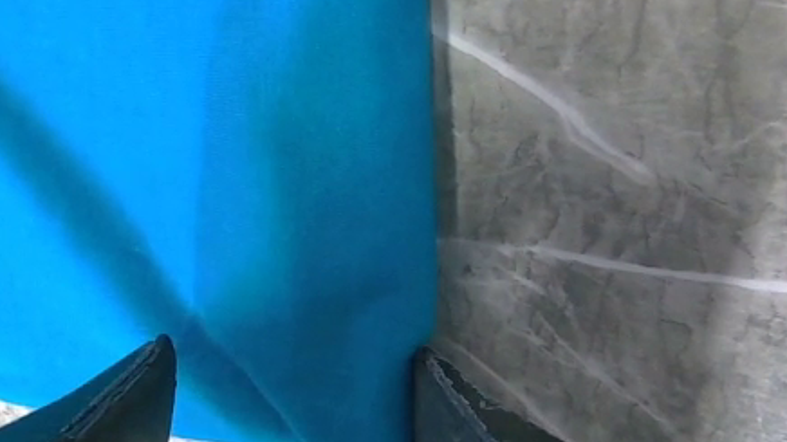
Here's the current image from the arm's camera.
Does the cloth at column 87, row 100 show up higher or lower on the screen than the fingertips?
higher
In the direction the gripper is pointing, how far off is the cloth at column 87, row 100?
around 2.4 inches
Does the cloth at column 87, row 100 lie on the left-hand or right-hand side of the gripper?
left
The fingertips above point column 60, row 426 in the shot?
yes
